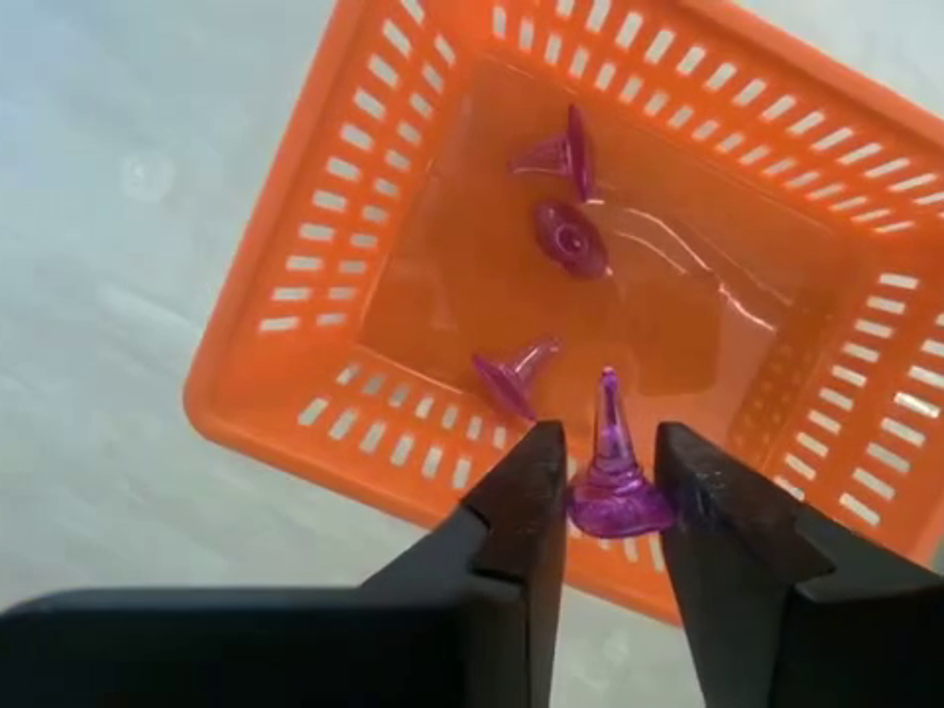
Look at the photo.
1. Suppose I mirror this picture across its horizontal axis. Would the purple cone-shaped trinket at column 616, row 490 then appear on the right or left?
Right
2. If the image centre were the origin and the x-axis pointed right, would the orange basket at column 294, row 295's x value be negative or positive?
Negative
